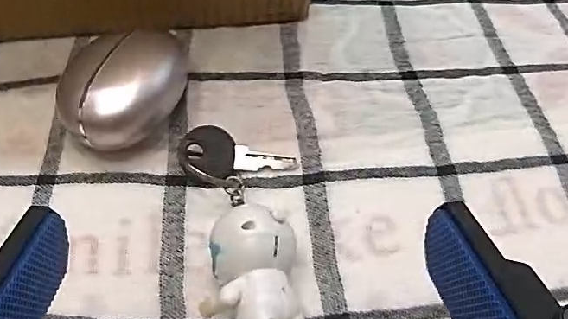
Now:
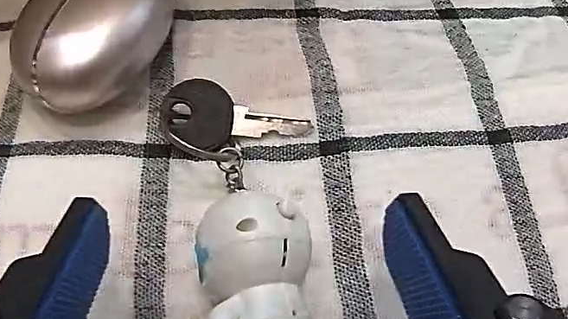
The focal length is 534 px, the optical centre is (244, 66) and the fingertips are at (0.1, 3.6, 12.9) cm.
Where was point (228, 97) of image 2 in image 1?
[231, 139]
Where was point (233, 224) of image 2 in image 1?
[238, 225]
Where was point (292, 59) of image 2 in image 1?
[281, 112]
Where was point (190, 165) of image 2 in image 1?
[202, 191]
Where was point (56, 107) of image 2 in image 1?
[97, 145]
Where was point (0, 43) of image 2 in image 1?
[41, 94]
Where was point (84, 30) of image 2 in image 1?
[119, 86]
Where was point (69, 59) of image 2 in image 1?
[107, 108]
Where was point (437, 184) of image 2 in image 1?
[396, 206]
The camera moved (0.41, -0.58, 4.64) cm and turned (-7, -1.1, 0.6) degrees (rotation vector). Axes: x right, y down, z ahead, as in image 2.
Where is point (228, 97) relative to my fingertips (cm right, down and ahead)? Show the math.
Same point in image 1: (231, 139)
Lens distortion: too large to triangulate
Depth by eye ~ 15.6 cm
Right of the camera = (x - centre x) * depth / focal length = (228 - 244) * 15.6 / 534 = -0.5 cm
Down from the camera = (y - centre y) * depth / focal length = (97 - 66) * 15.6 / 534 = 0.9 cm
Offset = (right, down, depth) - fingertips = (-0.5, 0.9, 15.6) - (0.1, 3.6, 12.9) = (-0.6, -2.7, 2.7) cm
Would the fingertips close on that exact spot? no
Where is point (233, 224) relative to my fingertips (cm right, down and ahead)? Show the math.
Same point in image 1: (238, 225)
Lens distortion: small
With the camera's turn undone = (238, 225) rotated by (7, 1.1, -0.6) degrees = (250, 156)
Shift in y = 156 - 224 = -68 px
Pixels from centre = 156 - 66 = 90 px
Depth = (focal length * move down - pixels from centre * move ahead) / shift = (534 * (-0.58) - 90 * 4.64) / (-68) = (-309.72 - 417.6) / (-68) = -727.32 / (-68) = 10.7 cm
Right of the camera = (x - centre x) * depth / focal length = (233 - 244) * 10.7 / 534 = -0.2 cm
Down from the camera = (y - centre y) * depth / focal length = (224 - 66) * 10.7 / 534 = 3.2 cm
Offset = (right, down, depth) - fingertips = (-0.2, 3.2, 10.7) - (0.1, 3.6, 12.9) = (-0.3, -0.4, -2.2) cm
Would the fingertips close on that exact spot? yes
